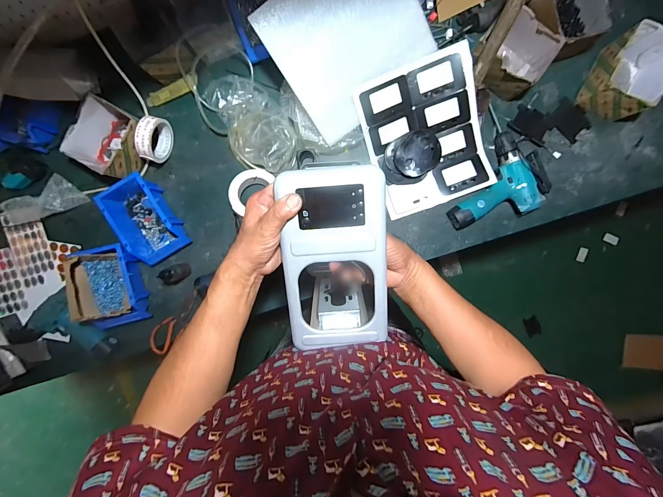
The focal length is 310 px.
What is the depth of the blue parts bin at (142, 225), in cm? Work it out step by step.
Edges: (119, 180), (168, 257)
Physical span ≈ 20.9 cm
Span in pixels = √((168 − 119)² + (257 − 180)²) = 91 px
Distance from the camera = focal length × physical span ÷ span in pixels = 310 × 20.9 ÷ 91 = 71.2 cm
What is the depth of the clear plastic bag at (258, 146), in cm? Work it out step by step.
Edges: (228, 142), (296, 142)
Physical span ≈ 15.6 cm
Span in pixels = 296 − 228 = 68 px
Distance from the camera = focal length × physical span ÷ span in pixels = 310 × 15.6 ÷ 68 = 71.1 cm
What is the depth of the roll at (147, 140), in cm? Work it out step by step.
Edges: (154, 116), (154, 162)
Physical span ≈ 10.3 cm
Span in pixels = 162 − 116 = 46 px
Distance from the camera = focal length × physical span ÷ span in pixels = 310 × 10.3 ÷ 46 = 69.4 cm
